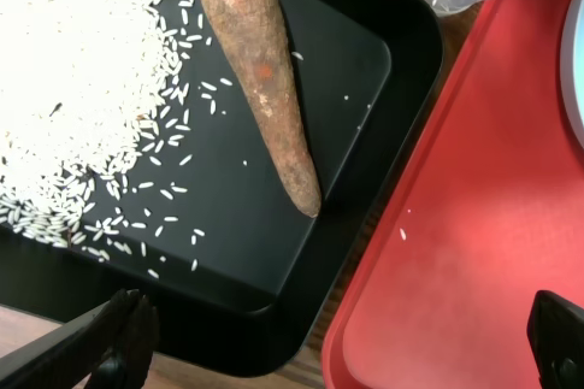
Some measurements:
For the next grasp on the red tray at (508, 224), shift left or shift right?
The red tray at (508, 224) lies to the gripper's right.
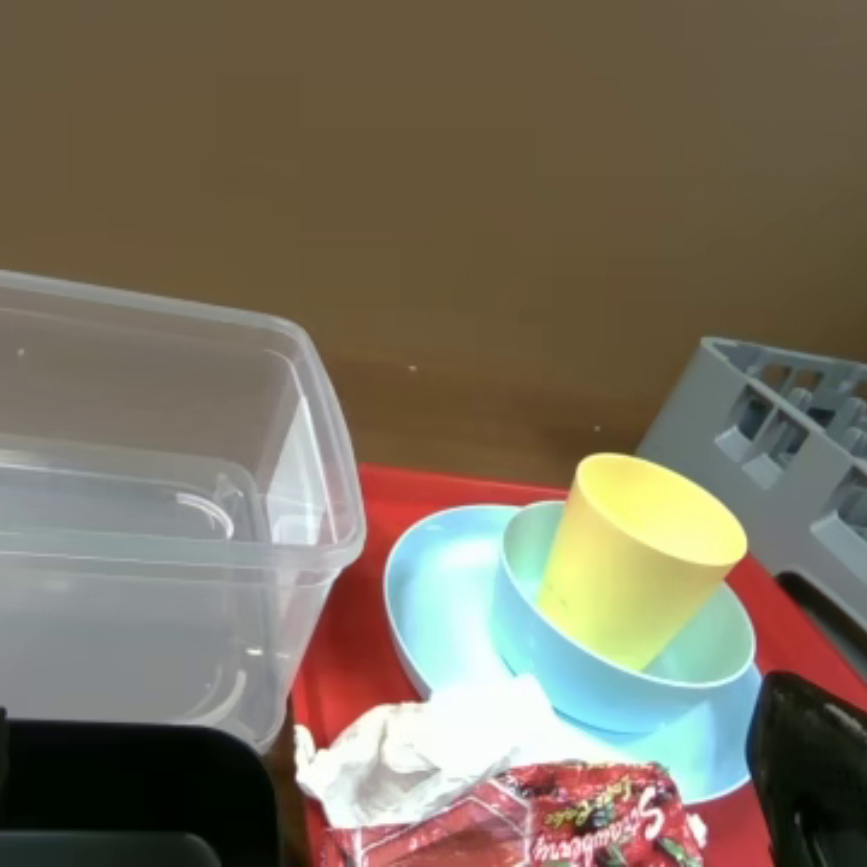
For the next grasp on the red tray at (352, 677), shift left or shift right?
The red tray at (352, 677) lies to the gripper's left.
